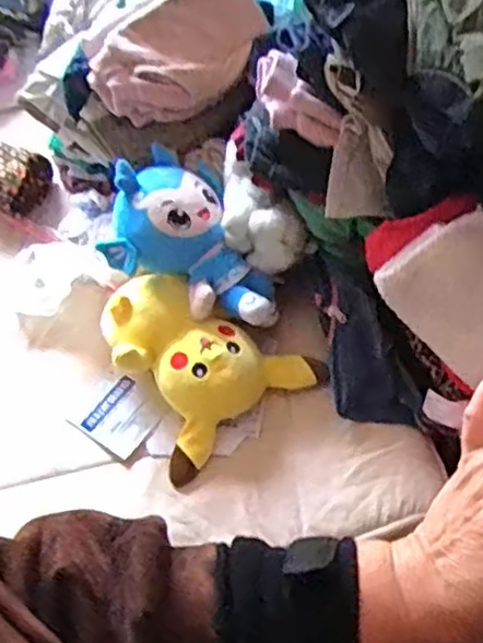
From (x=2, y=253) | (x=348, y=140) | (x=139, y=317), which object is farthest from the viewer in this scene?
(x=2, y=253)

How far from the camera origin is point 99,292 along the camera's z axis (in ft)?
3.77

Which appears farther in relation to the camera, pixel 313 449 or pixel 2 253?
pixel 2 253

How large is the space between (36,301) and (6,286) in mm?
67

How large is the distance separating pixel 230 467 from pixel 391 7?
23.77 inches

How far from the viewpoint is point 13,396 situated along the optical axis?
1.10 m

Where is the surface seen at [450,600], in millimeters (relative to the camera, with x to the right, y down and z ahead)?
(86, 115, 287)

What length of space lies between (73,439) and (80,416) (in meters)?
0.04

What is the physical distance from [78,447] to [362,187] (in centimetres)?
52.8

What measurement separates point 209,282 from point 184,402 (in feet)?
0.57

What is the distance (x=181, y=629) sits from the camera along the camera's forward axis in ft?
0.96

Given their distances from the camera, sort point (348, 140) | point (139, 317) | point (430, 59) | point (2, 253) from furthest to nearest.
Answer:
point (2, 253) → point (139, 317) → point (348, 140) → point (430, 59)

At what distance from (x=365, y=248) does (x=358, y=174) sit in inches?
3.70

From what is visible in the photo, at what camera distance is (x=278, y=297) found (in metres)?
1.05

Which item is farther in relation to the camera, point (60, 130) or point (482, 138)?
point (60, 130)

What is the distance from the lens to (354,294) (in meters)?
1.03

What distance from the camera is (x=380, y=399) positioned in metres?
0.99

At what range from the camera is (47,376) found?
1102 mm

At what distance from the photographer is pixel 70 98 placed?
1147 millimetres

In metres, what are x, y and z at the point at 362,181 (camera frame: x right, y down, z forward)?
(0.157, -0.179, 0.961)

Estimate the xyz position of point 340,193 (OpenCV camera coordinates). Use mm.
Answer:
(129, -164, 964)

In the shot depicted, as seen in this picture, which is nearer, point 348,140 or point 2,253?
point 348,140

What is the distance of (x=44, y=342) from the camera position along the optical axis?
3.695 feet
